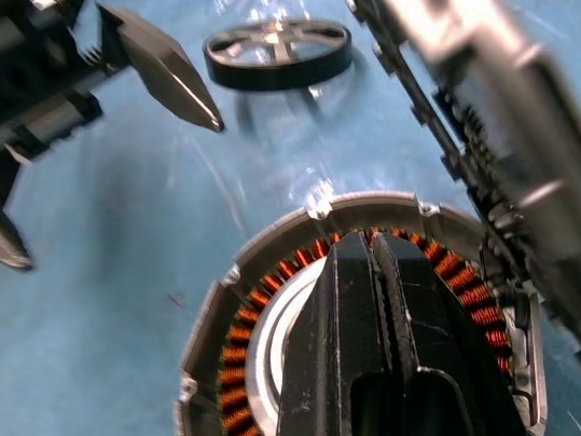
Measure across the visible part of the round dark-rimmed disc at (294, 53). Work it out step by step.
Physical span ≈ 7.8 cm
Endpoints: (206, 58), (351, 51)
Span in the image = √((351 - 206)² + (58 - 51)²) = 145 px
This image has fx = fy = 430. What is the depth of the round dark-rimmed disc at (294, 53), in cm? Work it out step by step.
Distance = focal length × physical span / span in the image = 430 × 7.8 / 145 = 23.1 cm
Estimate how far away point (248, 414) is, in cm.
11.1
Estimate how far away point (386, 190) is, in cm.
18.1
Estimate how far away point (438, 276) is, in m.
0.075
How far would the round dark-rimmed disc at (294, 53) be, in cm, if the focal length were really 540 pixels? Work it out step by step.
Distance = focal length × physical span / span in the image = 540 × 7.8 / 145 = 29.0 cm
